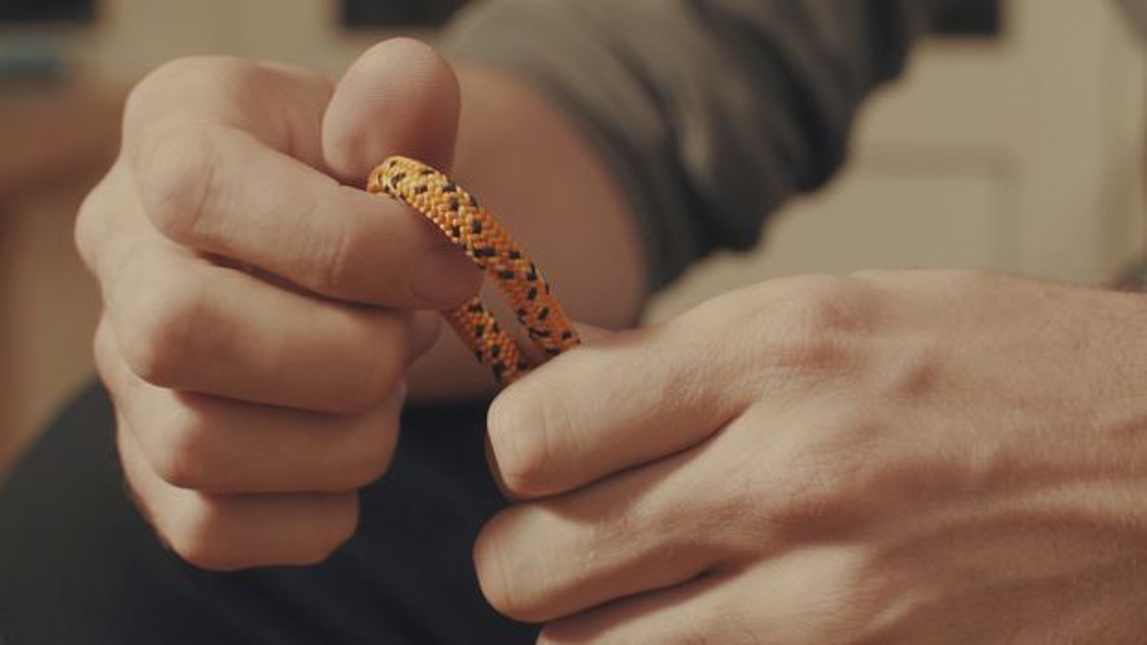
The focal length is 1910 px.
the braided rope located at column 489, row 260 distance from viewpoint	32.1 cm.
